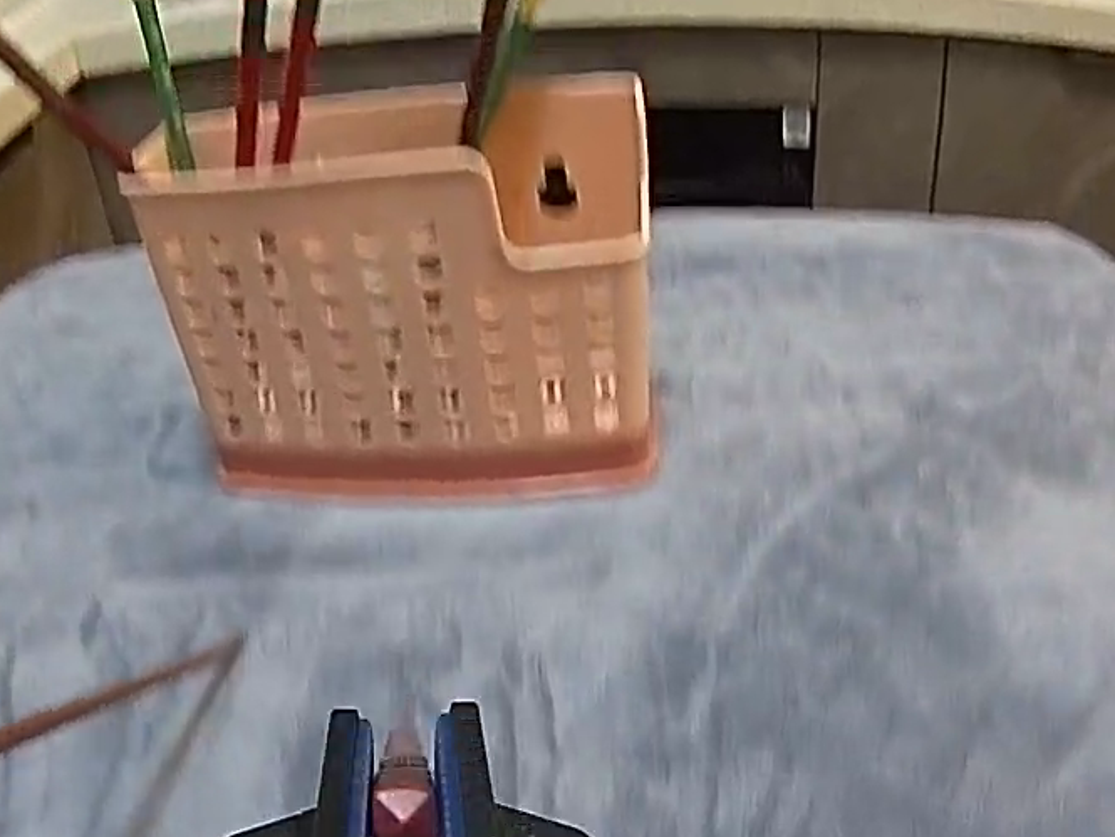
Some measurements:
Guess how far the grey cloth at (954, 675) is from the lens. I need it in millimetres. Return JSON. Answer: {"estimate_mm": 311}
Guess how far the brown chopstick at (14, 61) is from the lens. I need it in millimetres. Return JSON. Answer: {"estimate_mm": 315}
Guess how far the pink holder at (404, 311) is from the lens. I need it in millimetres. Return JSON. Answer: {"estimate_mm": 365}
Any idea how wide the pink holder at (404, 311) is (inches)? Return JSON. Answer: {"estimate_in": 7.1}
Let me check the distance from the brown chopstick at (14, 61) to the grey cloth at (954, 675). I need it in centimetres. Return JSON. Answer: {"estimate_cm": 37.9}
